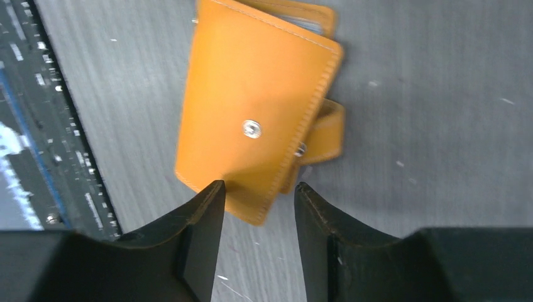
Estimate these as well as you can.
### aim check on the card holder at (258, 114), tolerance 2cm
no

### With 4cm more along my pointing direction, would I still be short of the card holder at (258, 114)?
no

